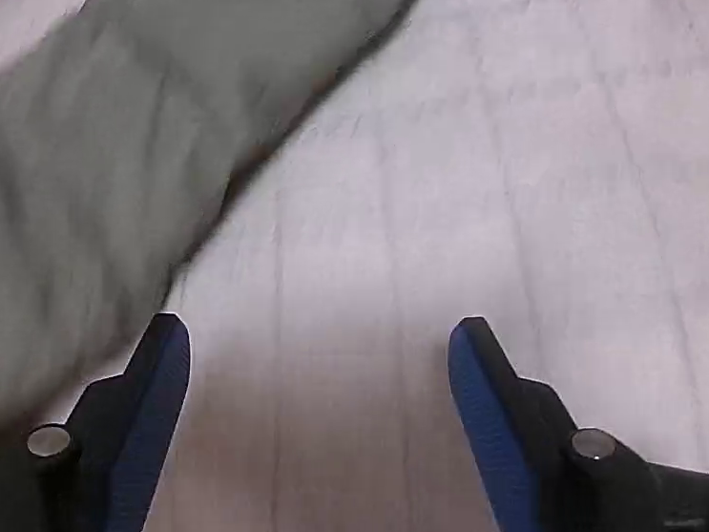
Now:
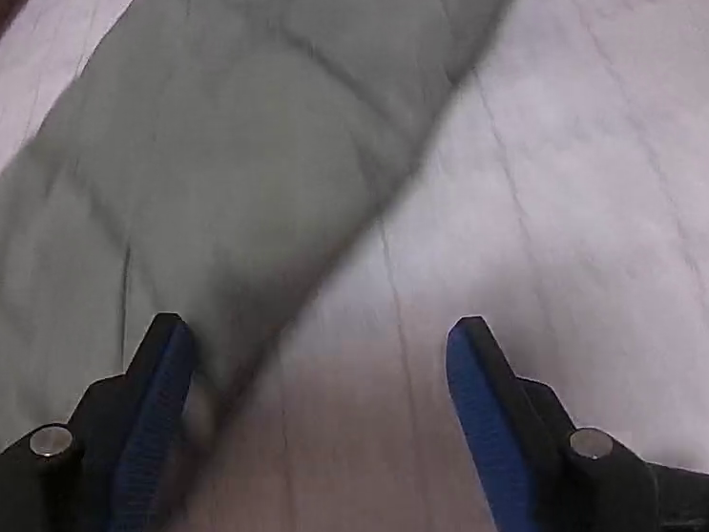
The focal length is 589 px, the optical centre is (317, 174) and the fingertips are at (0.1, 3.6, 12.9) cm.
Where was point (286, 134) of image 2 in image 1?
out of view
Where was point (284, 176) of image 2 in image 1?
[298, 10]
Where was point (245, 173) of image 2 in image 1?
[267, 8]
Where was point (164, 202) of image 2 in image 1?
[198, 32]
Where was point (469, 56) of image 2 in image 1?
out of view
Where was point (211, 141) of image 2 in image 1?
out of view
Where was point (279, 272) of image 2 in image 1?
[295, 70]
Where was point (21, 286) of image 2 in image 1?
[63, 109]
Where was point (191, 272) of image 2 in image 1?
[215, 76]
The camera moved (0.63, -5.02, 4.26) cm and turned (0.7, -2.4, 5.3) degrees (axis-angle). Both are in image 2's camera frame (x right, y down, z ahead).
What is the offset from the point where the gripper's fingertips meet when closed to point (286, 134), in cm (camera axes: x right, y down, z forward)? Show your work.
Match in image 1: out of view, so can't triangulate
Depth by eye ≈ 14.5 cm
Right of the camera = (x − centre x) × depth / focal length = (286 − 317) × 14.5 / 589 = -0.8 cm
Down from the camera = (y − centre y) × depth / focal length = (134 − 174) × 14.5 / 589 = -1.0 cm
From the fingertips = (right, down, depth) − fingertips = (-0.8, -1.0, 14.5) − (0.1, 3.6, 12.9) = (-0.9, -4.6, 1.6) cm
Is that point where the fingertips would close? no
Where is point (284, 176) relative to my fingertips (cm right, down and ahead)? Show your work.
Match in image 1: (298, 10)
Lens distortion: small
Without the rotation = (298, 10) rotated by (-0.7, 2.4, -5.3) degrees = (308, 19)
Disparity in y = 19 − 176 = -157 px
Pixels from centre = 19 − 174 = -155 px
Depth = (focal length × move down − pixels from centre × move ahead) / disparity = (589 × (-5.02) − (-155) × 4.26) / (-157) = (-2956.78 − (-660.3)) / (-157) = -2296.48 / (-157) = 14.6 cm
Right of the camera = (x − centre x) × depth / focal length = (284 − 317) × 14.6 / 589 = -0.8 cm
Down from the camera = (y − centre y) × depth / focal length = (176 − 174) × 14.6 / 589 = 0.0 cm
From the fingertips = (right, down, depth) − fingertips = (-0.8, 0.0, 14.6) − (0.1, 3.6, 12.9) = (-0.9, -3.6, 1.7) cm
Is that point where the fingertips would close? no
